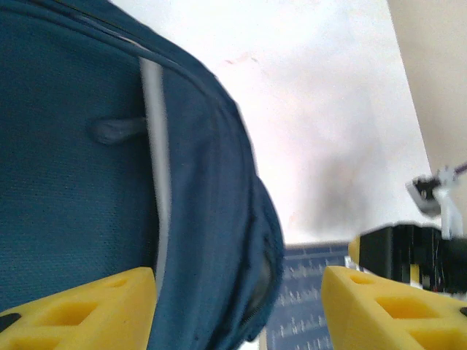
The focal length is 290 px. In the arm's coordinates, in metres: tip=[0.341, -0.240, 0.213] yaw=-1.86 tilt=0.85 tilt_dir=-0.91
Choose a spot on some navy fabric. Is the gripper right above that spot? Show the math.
Navy fabric: pixel (73, 182)
Going straight down, the gripper lands at: (150, 261)
Offset right in the image ≈ -0.046 m
Offset up in the image ≈ 0.043 m
Image right, in the arm's axes = (cos(yaw), sin(yaw)) = (cos(-1.86), sin(-1.86)) = (-0.285, -0.958)
Image up, in the arm's axes = (-sin(yaw), cos(yaw)) = (0.958, -0.285)
Move = offset right × image right + offset up × image up = -0.046 × (-0.285, -0.958) + 0.043 × (0.958, -0.285) = (0.054, 0.032) m
Goal = tip + move = (0.341, -0.240) + (0.054, 0.032) = (0.395, -0.208) m
Length of the move = √(0.054² + 0.032²) = 0.063 m
Lined up (within 0.02 m)? 0.063 ≥ 0.02, so no
